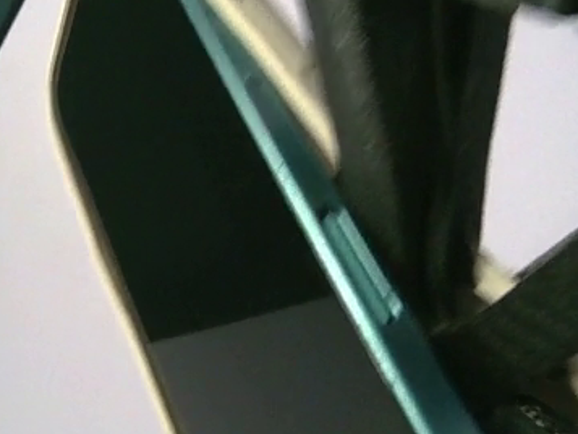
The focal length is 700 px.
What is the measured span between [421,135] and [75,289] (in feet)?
1.578

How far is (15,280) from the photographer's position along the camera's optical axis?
0.567m

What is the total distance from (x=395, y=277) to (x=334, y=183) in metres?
0.015

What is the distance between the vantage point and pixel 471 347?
0.094 meters

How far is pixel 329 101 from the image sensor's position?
9.0cm

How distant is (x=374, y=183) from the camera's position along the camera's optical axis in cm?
9.4

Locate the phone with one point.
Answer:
(255, 332)

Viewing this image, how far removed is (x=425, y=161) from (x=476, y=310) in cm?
2.2

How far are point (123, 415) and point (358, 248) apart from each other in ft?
1.483

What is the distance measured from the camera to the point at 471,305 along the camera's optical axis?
0.337 ft

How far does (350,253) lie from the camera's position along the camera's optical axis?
99mm

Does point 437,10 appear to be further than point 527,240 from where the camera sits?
No

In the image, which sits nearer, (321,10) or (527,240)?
(321,10)

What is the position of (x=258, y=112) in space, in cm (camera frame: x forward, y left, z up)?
(10.4, 0.5, 1.6)

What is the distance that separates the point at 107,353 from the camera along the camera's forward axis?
51.6 cm

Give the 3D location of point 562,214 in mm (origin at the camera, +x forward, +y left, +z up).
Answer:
(392, -141, 2)

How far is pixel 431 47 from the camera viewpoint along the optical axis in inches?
3.63

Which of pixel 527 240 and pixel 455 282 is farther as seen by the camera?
pixel 527 240
